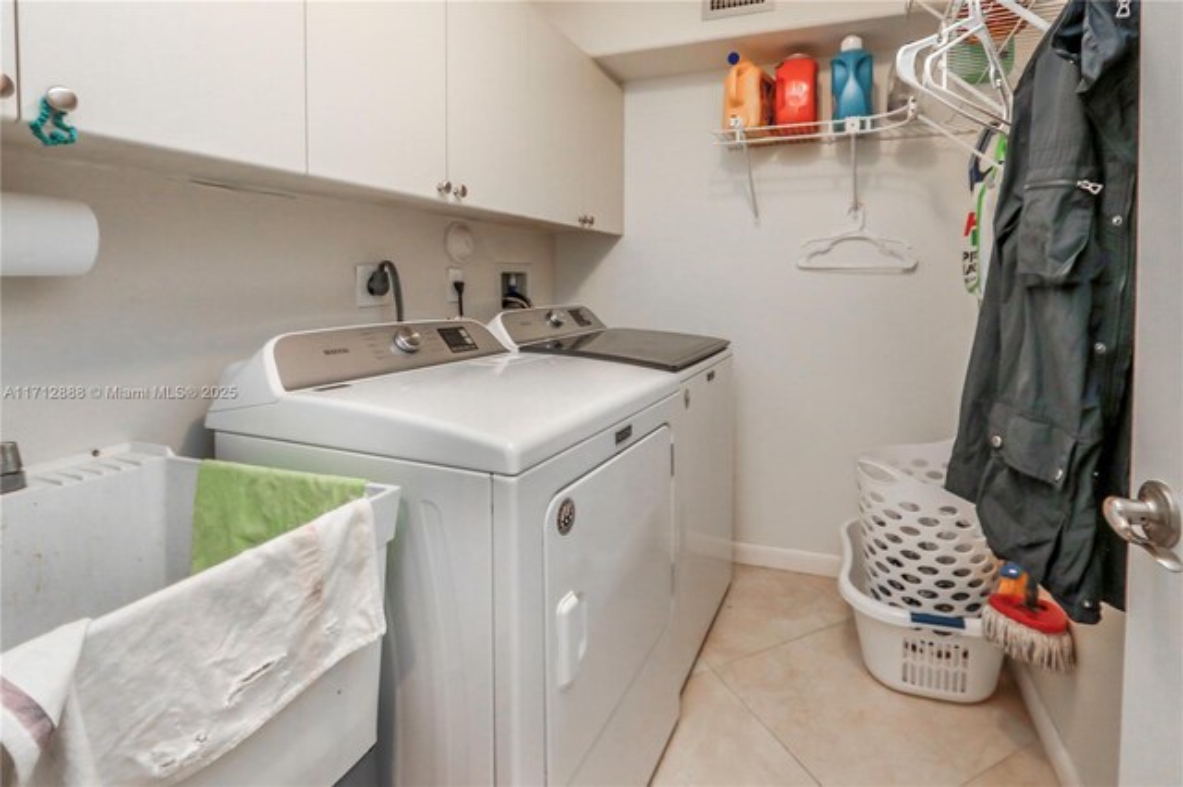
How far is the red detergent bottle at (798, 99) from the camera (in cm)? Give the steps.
Edge pixels: (795, 53), (795, 135)
Physical size ≈ 30.7 cm
Apparent size = 135 - 53 = 82 px
Focal length ≈ 650 px
Depth = focal length × physical size / apparent size = 650 × 30.7 / 82 = 243.4 cm
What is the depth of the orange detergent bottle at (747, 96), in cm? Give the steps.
Edge pixels: (736, 51), (735, 131)
Physical size ≈ 30.6 cm
Apparent size = √((736 - 735)² + (131 - 51)²) = 80 px
Depth = focal length × physical size / apparent size = 650 × 30.6 / 80 = 248.6 cm
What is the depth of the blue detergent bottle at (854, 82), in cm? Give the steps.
Edge pixels: (852, 34), (851, 128)
Physical size ≈ 34.3 cm
Apparent size = √((852 - 851)² + (128 - 34)²) = 94 px
Depth = focal length × physical size / apparent size = 650 × 34.3 / 94 = 237.2 cm
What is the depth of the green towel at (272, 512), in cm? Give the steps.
Edge pixels: (195, 492), (365, 492)
Physical size ≈ 28.4 cm
Apparent size = 365 - 195 = 170 px
Depth = focal length × physical size / apparent size = 650 × 28.4 / 170 = 108.6 cm
